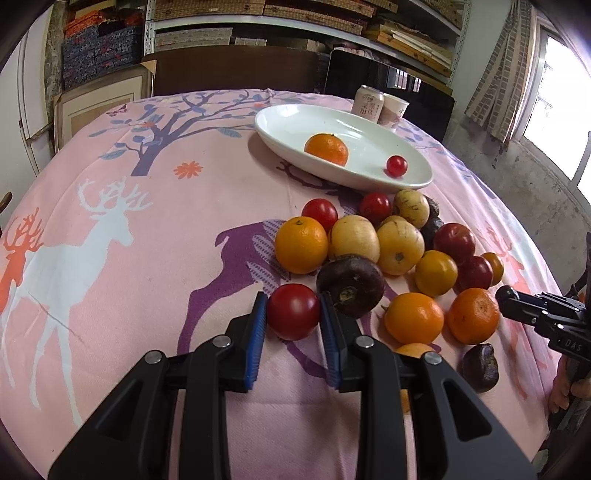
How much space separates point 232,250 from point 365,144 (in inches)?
11.66

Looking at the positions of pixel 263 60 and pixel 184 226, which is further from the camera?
pixel 263 60

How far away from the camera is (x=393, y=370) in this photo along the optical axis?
6.2cm

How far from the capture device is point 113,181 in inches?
7.49

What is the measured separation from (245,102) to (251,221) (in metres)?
0.37

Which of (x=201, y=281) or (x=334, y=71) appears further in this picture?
(x=334, y=71)

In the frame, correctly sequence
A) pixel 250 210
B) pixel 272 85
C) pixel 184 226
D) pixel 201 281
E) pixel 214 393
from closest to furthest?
pixel 214 393 → pixel 201 281 → pixel 184 226 → pixel 250 210 → pixel 272 85

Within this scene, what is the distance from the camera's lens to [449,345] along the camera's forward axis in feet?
0.43

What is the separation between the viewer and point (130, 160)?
0.22 meters

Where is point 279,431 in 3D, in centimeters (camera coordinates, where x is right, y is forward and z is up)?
(-0.7, 8.8, -9.8)

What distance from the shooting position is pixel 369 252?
143 mm

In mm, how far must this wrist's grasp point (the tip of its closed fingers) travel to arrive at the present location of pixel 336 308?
27

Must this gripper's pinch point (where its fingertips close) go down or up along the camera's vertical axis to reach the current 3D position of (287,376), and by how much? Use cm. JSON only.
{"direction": "down", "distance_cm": 3.9}

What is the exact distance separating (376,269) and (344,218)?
4.4 centimetres

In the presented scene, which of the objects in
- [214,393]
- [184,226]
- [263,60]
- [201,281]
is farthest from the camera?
[263,60]

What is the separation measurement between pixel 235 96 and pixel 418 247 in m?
0.50

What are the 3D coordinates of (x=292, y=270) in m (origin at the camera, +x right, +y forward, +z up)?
(0.000, 0.147, -0.017)

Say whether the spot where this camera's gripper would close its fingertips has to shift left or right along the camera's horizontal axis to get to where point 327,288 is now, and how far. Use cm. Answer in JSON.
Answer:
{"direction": "right", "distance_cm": 2.1}

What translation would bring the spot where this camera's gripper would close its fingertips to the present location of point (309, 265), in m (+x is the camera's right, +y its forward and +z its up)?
(0.011, 0.012, 0.021)

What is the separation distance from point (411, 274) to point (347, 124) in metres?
0.31

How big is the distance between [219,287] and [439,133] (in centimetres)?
173.0

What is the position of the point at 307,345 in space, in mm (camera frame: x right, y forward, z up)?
(9, 126, -61)

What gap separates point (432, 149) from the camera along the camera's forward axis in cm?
41.7

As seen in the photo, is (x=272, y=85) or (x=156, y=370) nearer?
(x=156, y=370)

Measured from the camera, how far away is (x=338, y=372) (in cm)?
6.8

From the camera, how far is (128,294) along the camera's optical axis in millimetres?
121

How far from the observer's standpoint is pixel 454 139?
122.3 cm
